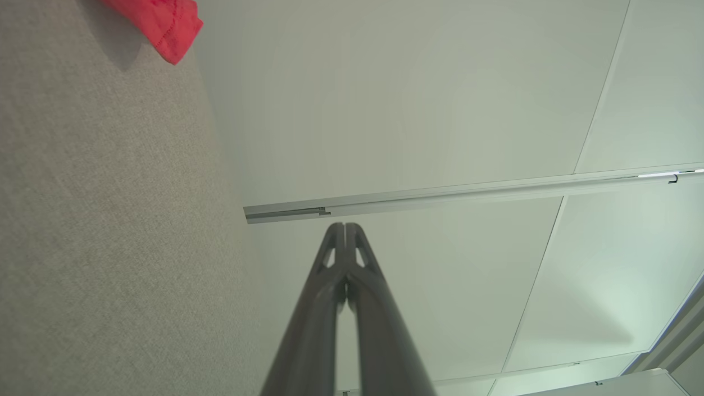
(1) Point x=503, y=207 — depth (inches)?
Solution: About 34.1 inches.
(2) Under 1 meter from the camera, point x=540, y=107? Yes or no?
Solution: Yes.
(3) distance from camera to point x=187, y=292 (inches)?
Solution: About 9.8 inches.
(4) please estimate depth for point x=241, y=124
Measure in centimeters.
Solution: About 68.0 centimeters.
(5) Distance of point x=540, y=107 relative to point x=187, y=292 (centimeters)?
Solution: About 87.4 centimeters.
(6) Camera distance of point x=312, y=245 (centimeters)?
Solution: About 86.5 centimeters.
